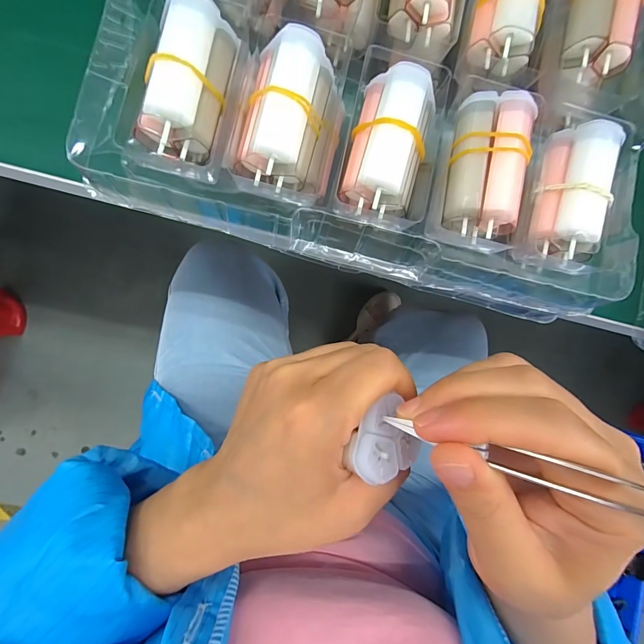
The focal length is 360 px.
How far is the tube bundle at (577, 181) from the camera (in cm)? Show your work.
Opposite edges: (591, 120), (563, 259)
Actual size ~ 7.5 cm
Size in the image = sqrt((591 - 563)**2 + (259 - 120)**2) = 142 px
Depth = focal length * actual size / size in the image = 360 * 7.5 / 142 = 19.0 cm
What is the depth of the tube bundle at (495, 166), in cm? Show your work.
Opposite edges: (495, 91), (472, 240)
Actual size ~ 7.6 cm
Size in the image = sqrt((495 - 472)**2 + (240 - 91)**2) = 151 px
Depth = focal length * actual size / size in the image = 360 * 7.6 / 151 = 18.1 cm
